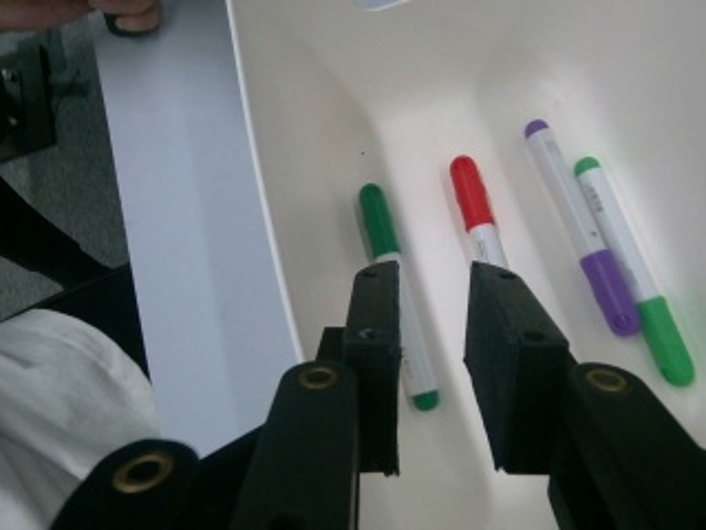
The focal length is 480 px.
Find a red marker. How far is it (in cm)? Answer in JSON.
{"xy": [466, 175], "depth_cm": 28.1}
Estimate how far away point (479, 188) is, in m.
0.28
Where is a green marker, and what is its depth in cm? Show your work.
Location: (660, 330)
Opposite edges: (585, 158), (683, 384)
Apparent span = sqrt((683 - 585)^2 + (384 - 158)^2) = 246 px
Physical span ≈ 13.3 cm
Depth = focal length * physical span / apparent span = 480 * 13.3 / 246 = 26.0 cm
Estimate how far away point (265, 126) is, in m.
0.17
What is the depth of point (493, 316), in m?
0.08
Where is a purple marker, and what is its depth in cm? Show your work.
Location: (598, 261)
Opposite edges: (533, 123), (630, 333)
Apparent span = sqrt((630 - 533)^2 + (333 - 123)^2) = 231 px
Physical span ≈ 13.5 cm
Depth = focal length * physical span / apparent span = 480 * 13.5 / 231 = 28.1 cm
